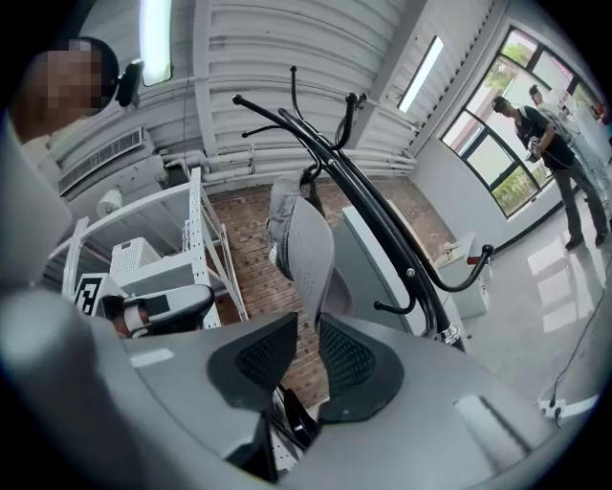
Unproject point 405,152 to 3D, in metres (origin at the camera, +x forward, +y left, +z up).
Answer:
(2.546, -2.177, 2.023)

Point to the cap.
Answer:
(304, 239)

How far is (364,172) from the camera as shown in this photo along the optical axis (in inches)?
88.67

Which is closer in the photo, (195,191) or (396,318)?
(195,191)

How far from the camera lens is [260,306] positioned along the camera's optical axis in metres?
1.02

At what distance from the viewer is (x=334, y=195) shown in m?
1.85

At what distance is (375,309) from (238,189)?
1.76 meters

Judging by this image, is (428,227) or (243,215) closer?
(243,215)

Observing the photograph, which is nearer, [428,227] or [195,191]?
[195,191]

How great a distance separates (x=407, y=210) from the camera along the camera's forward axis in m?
2.17

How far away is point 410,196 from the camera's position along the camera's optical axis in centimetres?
245.8

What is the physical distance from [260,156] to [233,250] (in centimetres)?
93.8

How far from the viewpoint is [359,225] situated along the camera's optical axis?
81.4cm

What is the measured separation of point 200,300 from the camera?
5.29 inches

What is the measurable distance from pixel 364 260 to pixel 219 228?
110.5 cm

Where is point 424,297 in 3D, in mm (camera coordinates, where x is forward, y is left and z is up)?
(176, -175, -81)

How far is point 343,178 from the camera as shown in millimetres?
260

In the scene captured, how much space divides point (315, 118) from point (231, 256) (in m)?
1.85

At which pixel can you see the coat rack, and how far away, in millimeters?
[396, 254], 210 millimeters
